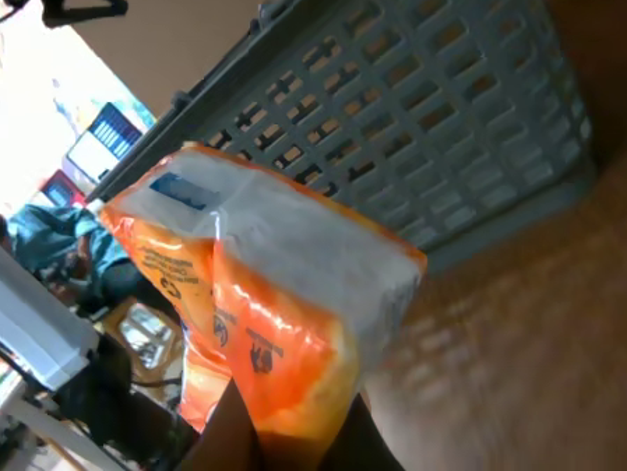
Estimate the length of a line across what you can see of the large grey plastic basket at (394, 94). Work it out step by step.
Actual span ≈ 32.7 cm
Edge pixels: (162, 118), (587, 118)
Apparent span = 587 − 162 = 425 px
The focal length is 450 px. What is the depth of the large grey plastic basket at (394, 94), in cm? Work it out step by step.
Distance = focal length × actual span / apparent span = 450 × 32.7 / 425 = 34.6 cm
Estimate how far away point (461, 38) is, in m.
0.302
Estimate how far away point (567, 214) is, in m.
0.383
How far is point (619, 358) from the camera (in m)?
0.274
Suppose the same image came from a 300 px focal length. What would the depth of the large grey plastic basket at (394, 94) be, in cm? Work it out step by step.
Distance = focal length × actual span / apparent span = 300 × 32.7 / 425 = 23.1 cm
